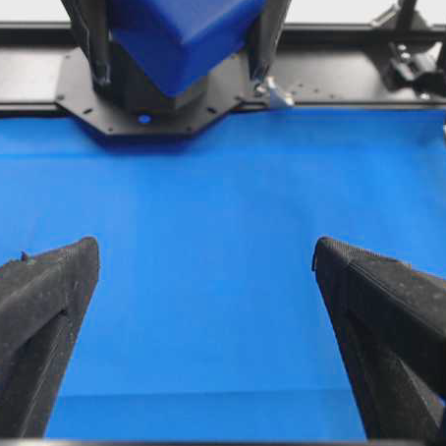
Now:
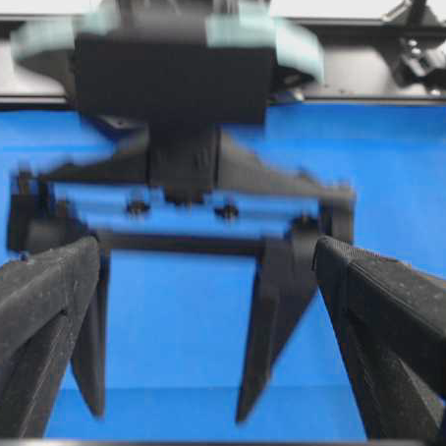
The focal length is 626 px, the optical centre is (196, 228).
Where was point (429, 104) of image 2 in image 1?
[419, 108]
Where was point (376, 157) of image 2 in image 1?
[366, 161]
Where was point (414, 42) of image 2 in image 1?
[403, 47]
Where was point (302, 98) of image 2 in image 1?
[292, 103]
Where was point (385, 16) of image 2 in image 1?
[374, 21]
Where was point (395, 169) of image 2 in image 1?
[385, 172]
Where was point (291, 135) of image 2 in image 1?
[281, 139]
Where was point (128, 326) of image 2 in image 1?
[120, 331]
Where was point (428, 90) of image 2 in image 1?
[418, 94]
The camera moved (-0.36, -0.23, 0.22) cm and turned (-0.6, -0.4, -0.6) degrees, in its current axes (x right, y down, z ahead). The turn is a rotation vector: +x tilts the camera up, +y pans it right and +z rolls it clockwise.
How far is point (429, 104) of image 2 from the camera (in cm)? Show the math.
Match in image 1: (419, 108)
Lens distortion: small
With the camera's turn undone = (419, 108) rotated by (0.6, 0.4, 0.6) degrees = (426, 103)
Shift in x = 426 - 429 = -3 px, too small to triangulate
Estimated depth ≈ 65.7 cm
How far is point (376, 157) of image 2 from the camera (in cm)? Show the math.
Match in image 1: (366, 161)
Lens distortion: small
With the camera's turn undone = (366, 161) rotated by (0.6, 0.4, 0.6) degrees = (372, 156)
Shift in x = 372 - 376 = -4 px, too small to triangulate
Estimated depth ≈ 62.9 cm
